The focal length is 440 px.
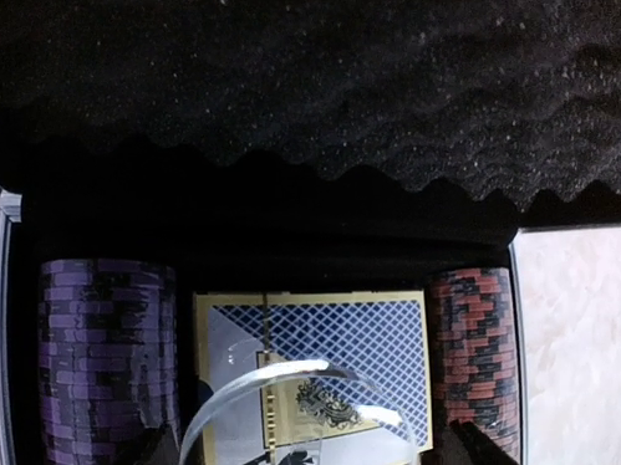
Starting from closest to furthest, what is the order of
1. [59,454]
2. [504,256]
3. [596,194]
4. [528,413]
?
[59,454], [596,194], [504,256], [528,413]

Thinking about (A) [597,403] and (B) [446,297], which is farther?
(A) [597,403]

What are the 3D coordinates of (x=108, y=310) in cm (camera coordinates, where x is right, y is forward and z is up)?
(-4.8, 9.7, -1.9)

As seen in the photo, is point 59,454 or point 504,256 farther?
point 504,256

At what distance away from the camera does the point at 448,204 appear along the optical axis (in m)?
0.159

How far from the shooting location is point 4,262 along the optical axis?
0.312 feet

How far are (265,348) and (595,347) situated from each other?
10.98 inches

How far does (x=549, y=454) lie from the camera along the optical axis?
0.752 feet

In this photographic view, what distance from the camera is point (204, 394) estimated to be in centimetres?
11.9

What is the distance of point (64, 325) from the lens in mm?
94

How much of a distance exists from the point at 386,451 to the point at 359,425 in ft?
0.057

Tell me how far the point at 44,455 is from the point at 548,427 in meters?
0.270

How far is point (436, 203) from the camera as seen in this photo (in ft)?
0.513

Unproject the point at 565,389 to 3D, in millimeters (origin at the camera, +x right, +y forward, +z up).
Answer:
(172, 248, -105)

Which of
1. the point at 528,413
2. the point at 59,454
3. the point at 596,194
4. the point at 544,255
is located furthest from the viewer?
the point at 544,255

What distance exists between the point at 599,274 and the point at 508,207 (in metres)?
0.202

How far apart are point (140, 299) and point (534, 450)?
24.5cm

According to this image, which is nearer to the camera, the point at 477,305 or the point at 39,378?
the point at 39,378

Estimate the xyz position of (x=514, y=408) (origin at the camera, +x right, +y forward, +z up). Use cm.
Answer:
(8.3, 15.5, -7.1)

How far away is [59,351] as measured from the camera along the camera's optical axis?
0.303 ft

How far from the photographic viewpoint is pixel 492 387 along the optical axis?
153mm

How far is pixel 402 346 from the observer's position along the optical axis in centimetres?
15.7

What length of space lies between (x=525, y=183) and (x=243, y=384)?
121 mm
